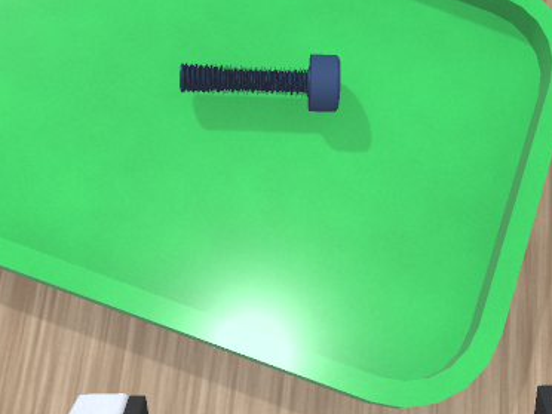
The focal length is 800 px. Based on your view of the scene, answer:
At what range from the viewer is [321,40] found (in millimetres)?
223

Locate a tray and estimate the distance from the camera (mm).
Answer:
[217,184], 212 mm

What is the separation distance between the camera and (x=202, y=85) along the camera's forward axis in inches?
8.25

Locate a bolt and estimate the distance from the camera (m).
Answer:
[307, 82], 0.209 m

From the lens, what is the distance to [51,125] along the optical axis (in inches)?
8.48

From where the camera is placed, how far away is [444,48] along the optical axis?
22.4 centimetres
